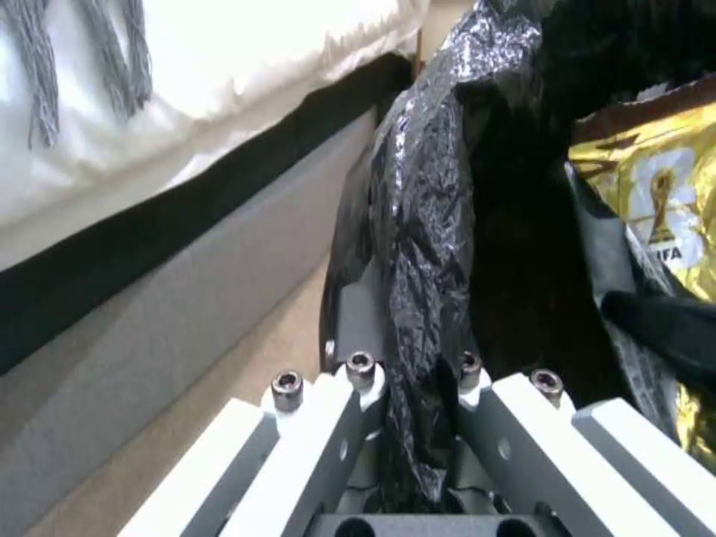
So how much further back is the point at (302, 178) than the point at (71, 509), then? Round it. 31 centimetres
I'd like to know how much farther the point at (311, 314) is than the point at (253, 22) from where the camera is. Round it. 24 centimetres
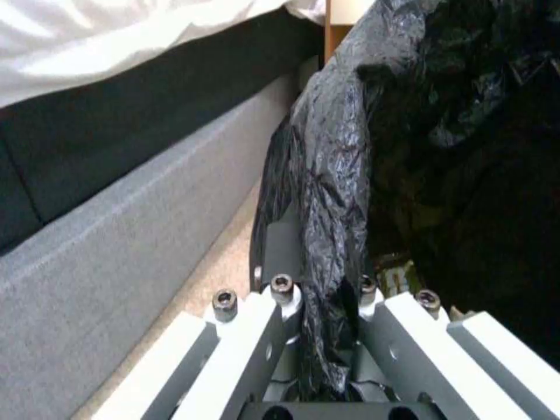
So how much further back is the point at (249, 140) than the point at (97, 74), then? Round it. 37 centimetres
I'd like to know how much farther the point at (89, 251) is than the point at (78, 48) from where the camera is. Round it. 7 centimetres
